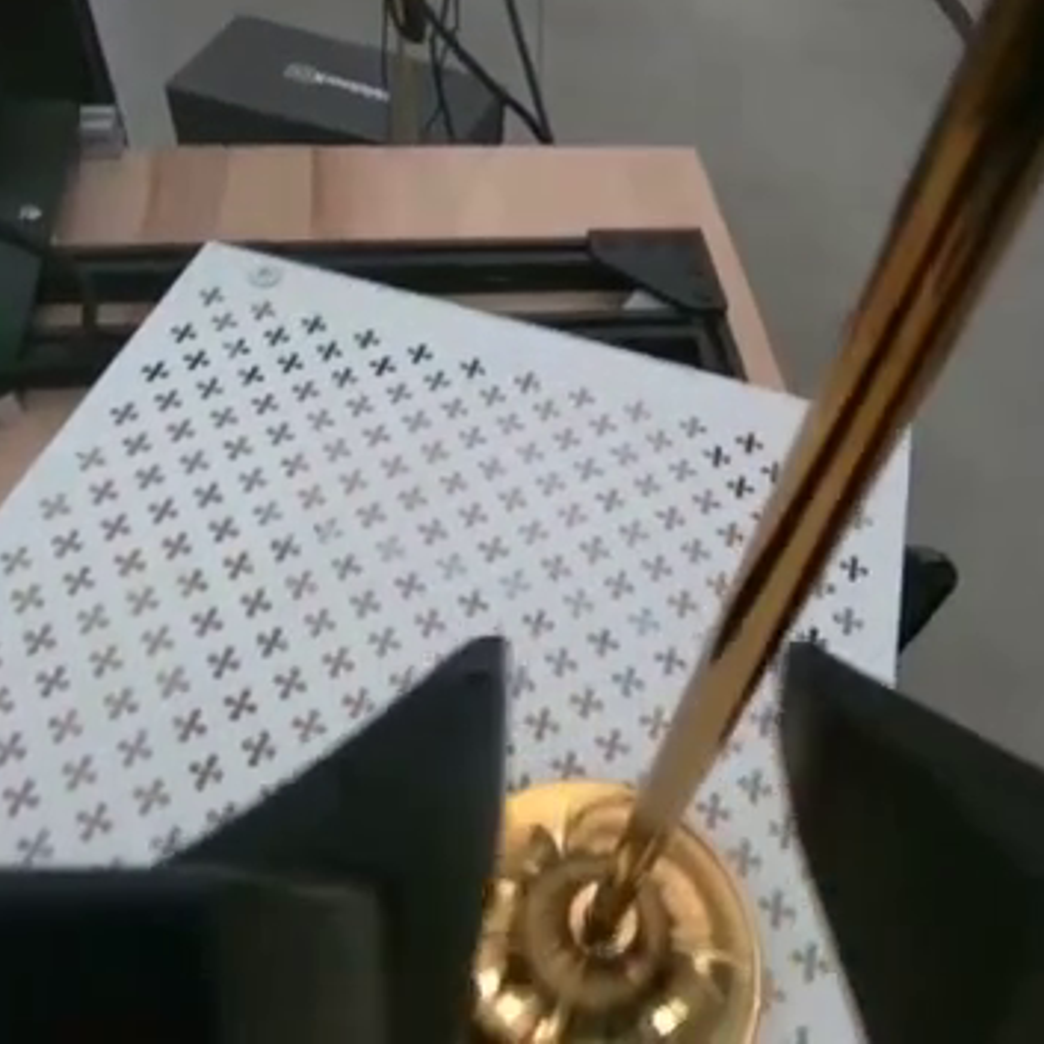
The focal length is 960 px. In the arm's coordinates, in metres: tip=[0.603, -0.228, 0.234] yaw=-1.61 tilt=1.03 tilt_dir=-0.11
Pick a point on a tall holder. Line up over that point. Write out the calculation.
Tall holder: pixel (616, 956)
Going straight down, the gripper lands at: (563, 896)
Gap right in the image ≈ 0.009 m
Gap up in the image ≈ -0.010 m
Image right, in the arm's axes = (cos(yaw), sin(yaw)) = (cos(-1.61), sin(-1.61)) = (-0.039, -0.999)
Image up, in the arm's axes = (-sin(yaw), cos(yaw)) = (0.999, -0.039)
Move = gap right * image right + gap up * image up = 0.009 * (-0.039, -0.999) + (-0.010) * (0.999, -0.039) = (-0.010, -0.009) m
New position = tip + move = (0.603, -0.228) + (-0.010, -0.009) = (0.593, -0.237) m
Distance to move = sqrt((-0.010)^2 + (-0.009)^2) = 0.013 m
Lined up before the move (within 0.02 m)? 0.013 < 0.02, so yes
